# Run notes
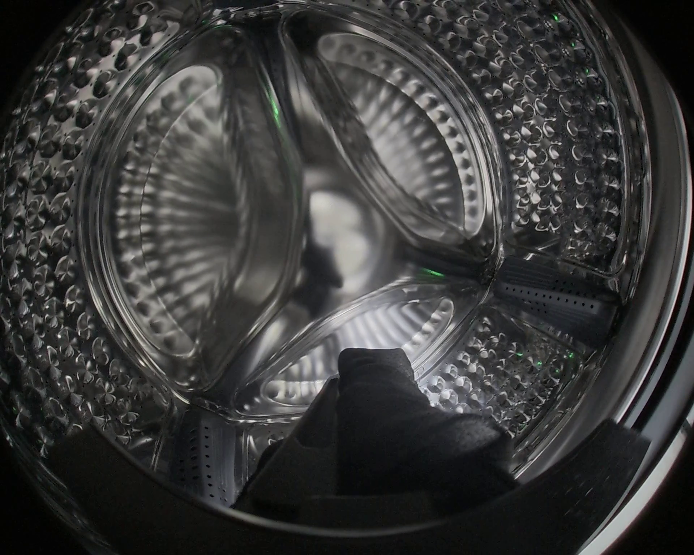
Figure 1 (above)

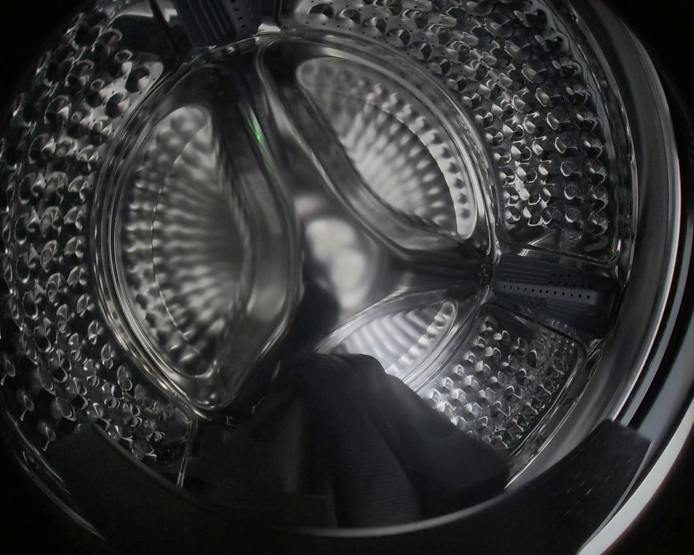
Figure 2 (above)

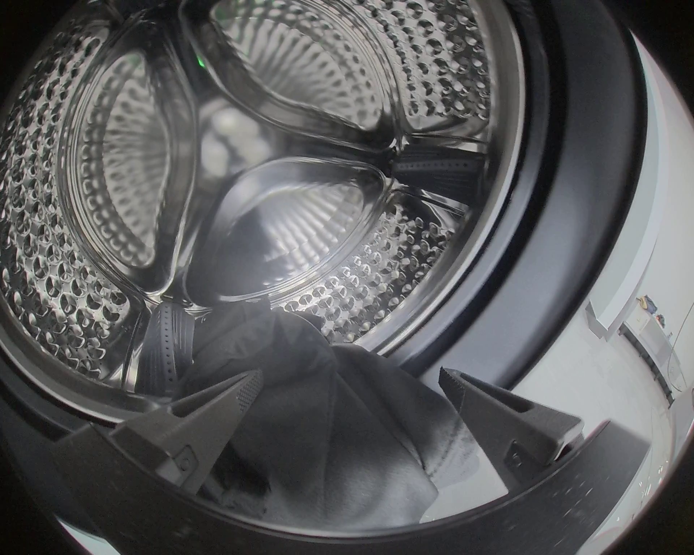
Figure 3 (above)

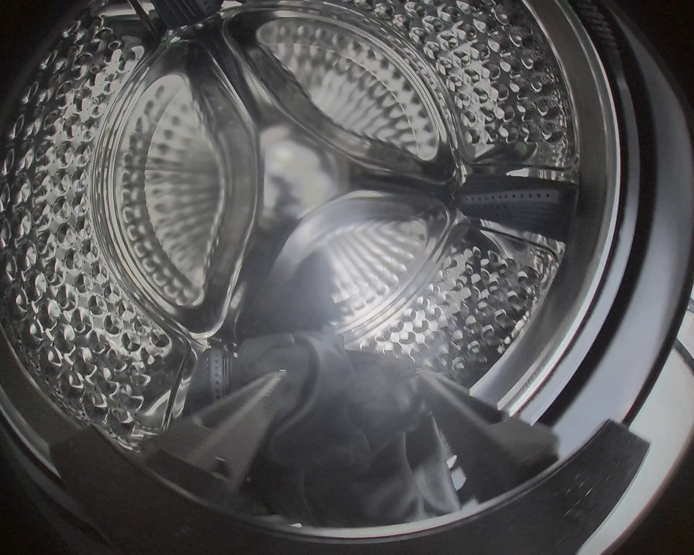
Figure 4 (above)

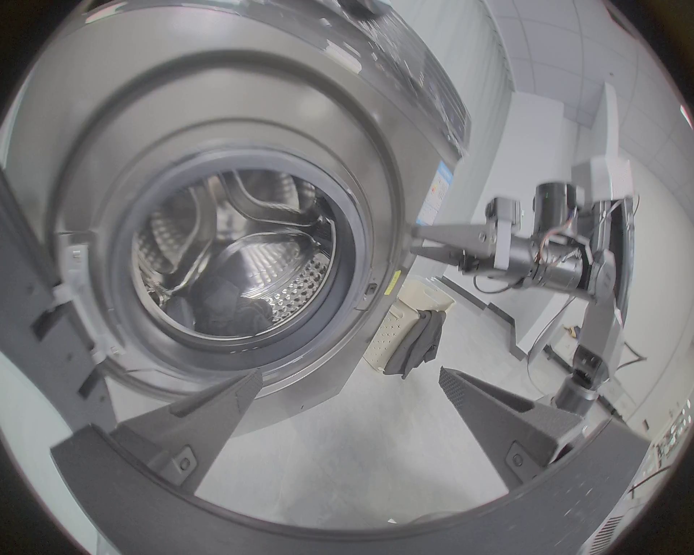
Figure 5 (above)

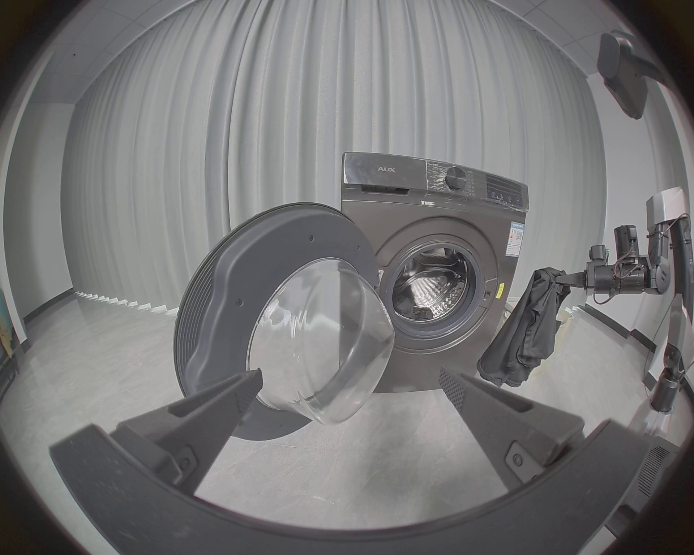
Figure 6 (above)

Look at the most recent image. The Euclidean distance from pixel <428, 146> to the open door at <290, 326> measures 1.15 m.
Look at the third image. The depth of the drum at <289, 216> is 0.27 m.
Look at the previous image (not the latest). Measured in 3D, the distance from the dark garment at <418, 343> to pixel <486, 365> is 0.93 m.
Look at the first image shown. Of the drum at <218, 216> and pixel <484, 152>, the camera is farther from pixel <484, 152>.
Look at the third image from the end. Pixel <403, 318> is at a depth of 0.29 m.
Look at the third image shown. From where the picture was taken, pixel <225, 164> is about 0.17 m away.
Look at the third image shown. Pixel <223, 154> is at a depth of 0.16 m.
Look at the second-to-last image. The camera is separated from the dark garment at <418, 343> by 0.59 m.
